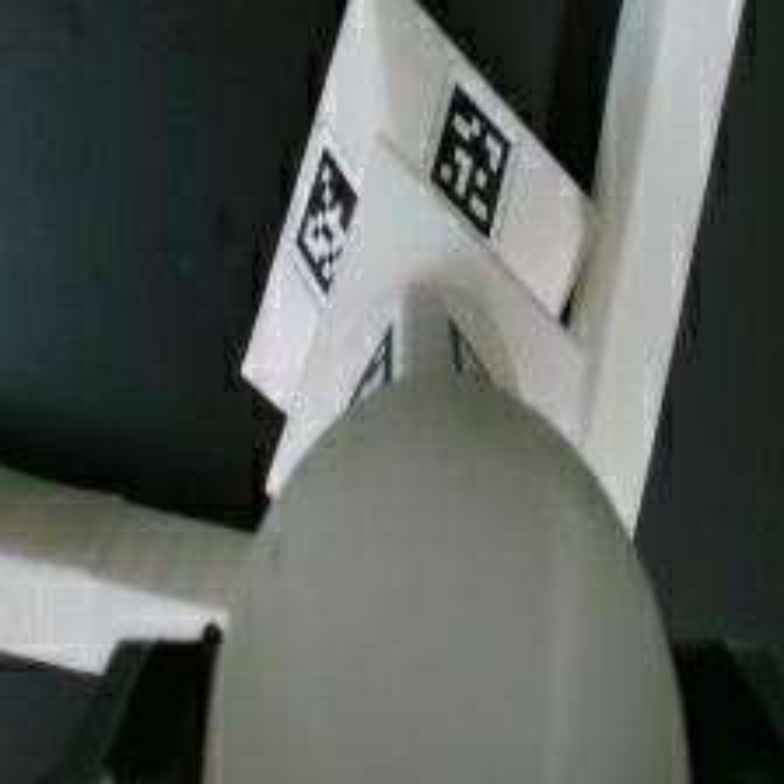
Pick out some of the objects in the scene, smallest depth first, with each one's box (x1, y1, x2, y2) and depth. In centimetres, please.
white plastic part: [266, 140, 584, 497], 12.9 cm
white plastic part: [570, 0, 742, 532], 14.9 cm
white plastic part: [242, 0, 595, 413], 16.3 cm
white plastic part: [0, 469, 252, 672], 17.7 cm

